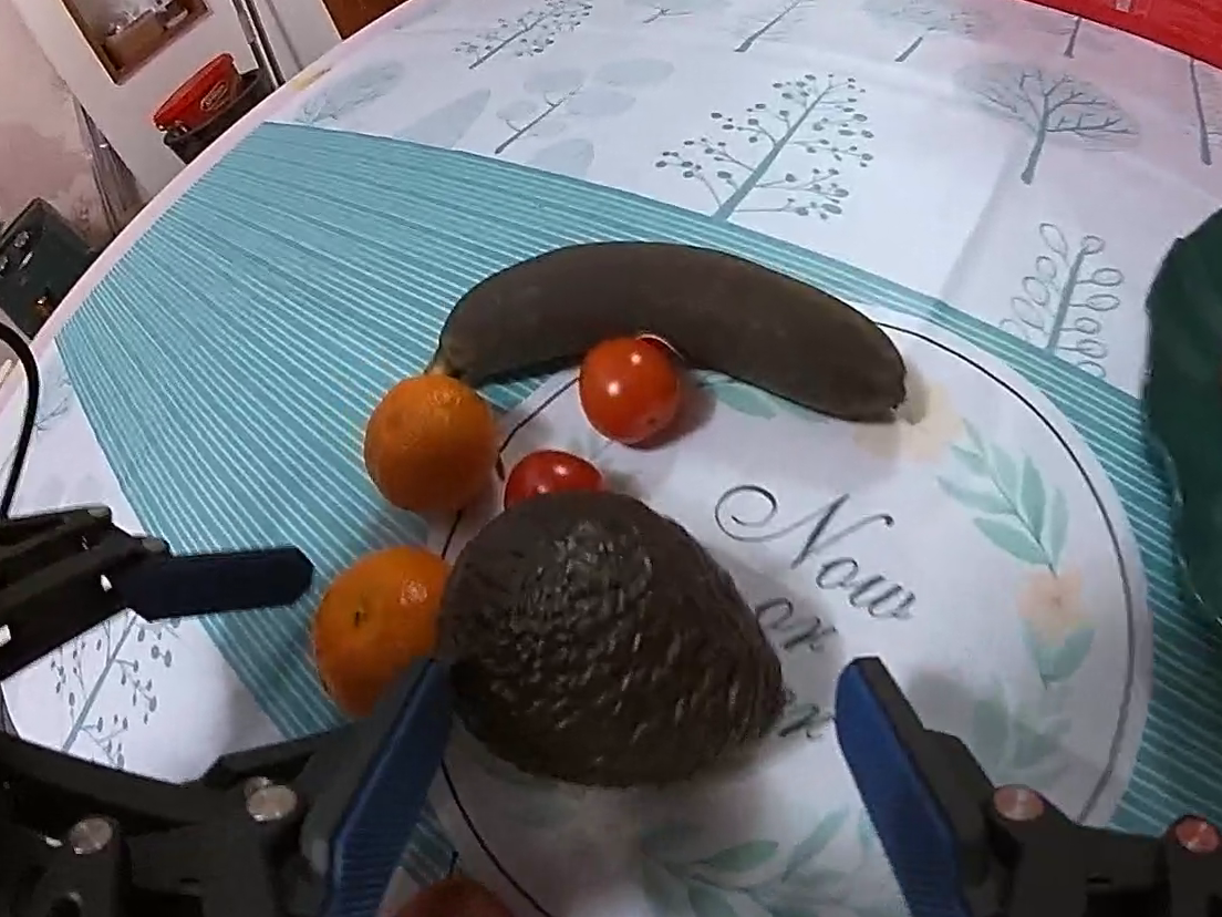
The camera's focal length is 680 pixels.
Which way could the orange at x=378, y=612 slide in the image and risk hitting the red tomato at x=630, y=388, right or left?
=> right
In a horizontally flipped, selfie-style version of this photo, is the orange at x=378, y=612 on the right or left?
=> right
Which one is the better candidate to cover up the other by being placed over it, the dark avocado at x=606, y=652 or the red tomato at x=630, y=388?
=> the dark avocado
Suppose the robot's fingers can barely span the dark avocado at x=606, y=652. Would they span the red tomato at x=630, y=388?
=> yes
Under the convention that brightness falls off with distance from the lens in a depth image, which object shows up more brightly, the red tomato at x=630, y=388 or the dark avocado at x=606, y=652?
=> the dark avocado
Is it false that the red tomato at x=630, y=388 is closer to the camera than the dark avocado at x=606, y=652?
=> yes
